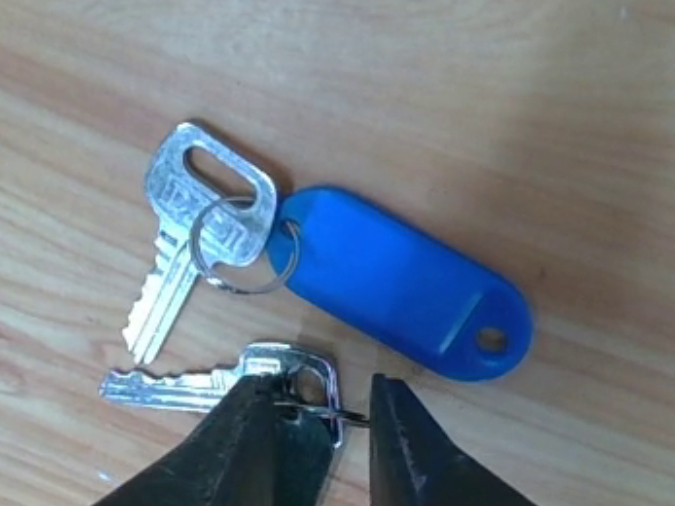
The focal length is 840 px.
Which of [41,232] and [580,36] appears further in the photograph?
[41,232]

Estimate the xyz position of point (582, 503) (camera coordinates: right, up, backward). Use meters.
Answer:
(0.046, -0.047, -0.155)

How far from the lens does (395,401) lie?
4.92 inches

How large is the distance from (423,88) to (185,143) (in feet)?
0.136

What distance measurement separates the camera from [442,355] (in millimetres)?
145

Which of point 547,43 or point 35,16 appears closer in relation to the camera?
point 547,43

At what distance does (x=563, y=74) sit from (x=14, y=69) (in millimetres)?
94

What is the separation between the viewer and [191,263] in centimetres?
15.4

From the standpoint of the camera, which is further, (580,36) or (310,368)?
(310,368)

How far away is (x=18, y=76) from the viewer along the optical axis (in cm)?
14.9

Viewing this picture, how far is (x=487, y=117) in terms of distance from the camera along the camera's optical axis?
129 mm

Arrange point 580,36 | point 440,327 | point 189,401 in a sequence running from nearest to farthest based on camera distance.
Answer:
1. point 580,36
2. point 440,327
3. point 189,401

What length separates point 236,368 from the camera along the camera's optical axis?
0.530 feet

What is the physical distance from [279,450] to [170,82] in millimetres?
71

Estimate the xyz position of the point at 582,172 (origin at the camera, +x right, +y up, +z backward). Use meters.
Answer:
(0.037, 0.012, -0.129)

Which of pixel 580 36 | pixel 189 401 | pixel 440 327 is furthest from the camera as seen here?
pixel 189 401

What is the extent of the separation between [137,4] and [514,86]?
0.203 ft

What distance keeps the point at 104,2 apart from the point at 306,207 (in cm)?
4.7

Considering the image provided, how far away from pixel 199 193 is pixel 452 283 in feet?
0.151

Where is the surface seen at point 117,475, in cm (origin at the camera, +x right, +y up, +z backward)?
(-5.0, -5.0, -18.6)

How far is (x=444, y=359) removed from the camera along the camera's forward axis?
0.145m

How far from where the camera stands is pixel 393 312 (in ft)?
0.471

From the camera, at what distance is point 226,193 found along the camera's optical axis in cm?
14.6
